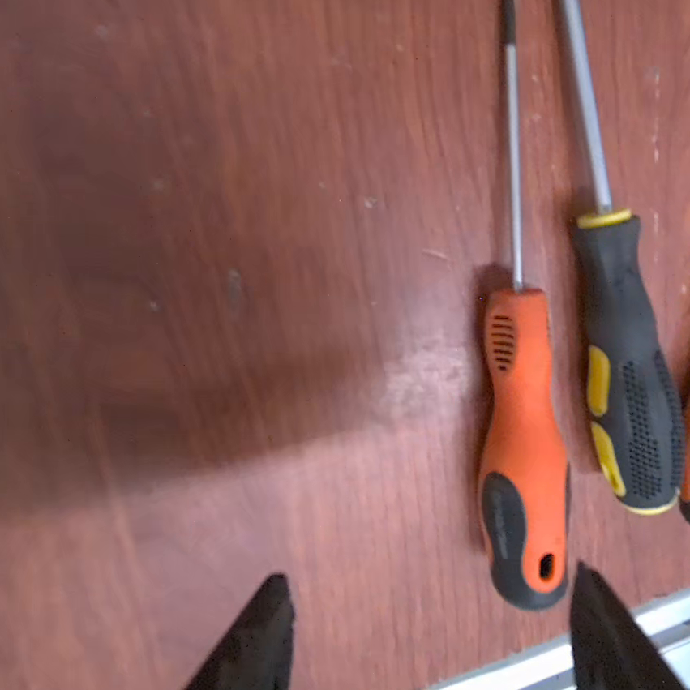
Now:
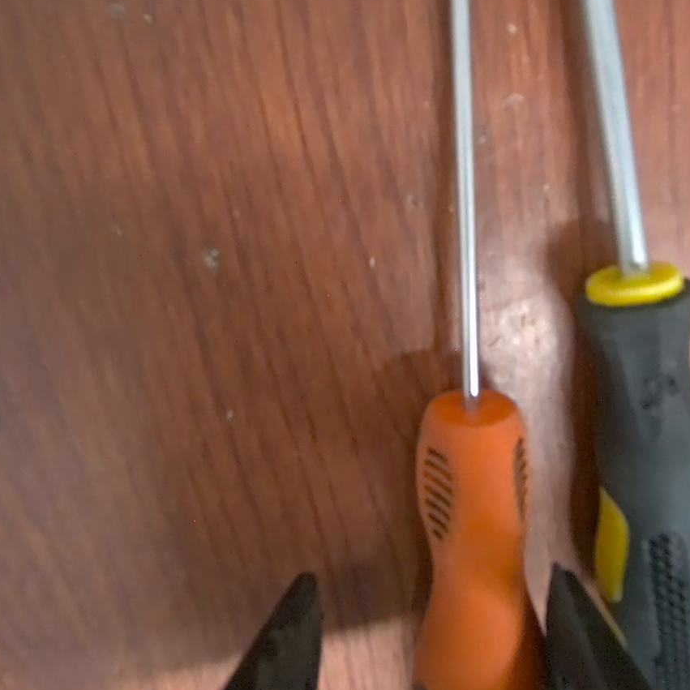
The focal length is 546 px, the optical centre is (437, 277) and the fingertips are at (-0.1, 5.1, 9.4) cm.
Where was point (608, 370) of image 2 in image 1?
[592, 266]
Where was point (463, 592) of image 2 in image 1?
[519, 402]
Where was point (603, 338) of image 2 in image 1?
[589, 246]
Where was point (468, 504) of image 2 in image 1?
[522, 344]
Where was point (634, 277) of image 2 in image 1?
[604, 212]
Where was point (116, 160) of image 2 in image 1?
[324, 143]
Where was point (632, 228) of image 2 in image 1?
[602, 185]
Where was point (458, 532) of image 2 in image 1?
[517, 362]
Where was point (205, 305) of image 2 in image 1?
[364, 231]
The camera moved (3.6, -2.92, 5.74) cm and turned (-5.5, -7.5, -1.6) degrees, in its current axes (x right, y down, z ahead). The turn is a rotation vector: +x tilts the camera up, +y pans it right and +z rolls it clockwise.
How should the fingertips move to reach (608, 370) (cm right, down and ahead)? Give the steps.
Same point in image 1: (592, 266)
Lens distortion: small
Without the rotation = (592, 266) rotated by (5.5, 7.5, 1.6) degrees = (675, 217)
Disparity in y = 217 - 370 = -153 px
Pixels from centre = 217 - 277 = -60 px
Depth = (focal length * move down - pixels from centre * move ahead) / disparity = (546 * (-2.92) - (-60) * 5.74) / (-153) = (-1594.32 - (-344.4)) / (-153) = -1249.92 / (-153) = 8.2 cm
Right of the camera = (x - centre x) * depth / focal length = (608 - 437) * 8.2 / 546 = 2.6 cm
Down from the camera = (y - centre y) * depth / focal length = (370 - 277) * 8.2 / 546 = 1.4 cm
Offset = (right, down, depth) - fingertips = (2.6, 1.4, 8.2) - (-0.1, 5.1, 9.4) = (2.7, -3.7, -1.2) cm
If I closed now, would that point be between the fingertips? no
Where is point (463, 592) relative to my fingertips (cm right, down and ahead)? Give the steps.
Same point in image 1: (519, 402)
Lens distortion: small
Without the rotation = (519, 402) rotated by (5.5, 7.5, 1.6) degrees = (589, 354)
Disparity in y = 354 - 592 = -238 px
Pixels from centre = 354 - 277 = 77 px
Depth = (focal length * move down - pixels from centre * move ahead) / disparity = (546 * (-2.92) - 77 * 5.74) / (-238) = (-1594.32 - 441.98) / (-238) = -2036.3 / (-238) = 8.6 cm
Right of the camera ≈ 0.4 cm
Down from the camera ≈ 4.6 cm
Offset = (right, down, depth) - fingertips = (0.4, 4.6, 8.6) - (-0.1, 5.1, 9.4) = (0.5, -0.5, -0.8) cm
If I closed now, would that point be between the fingertips? yes
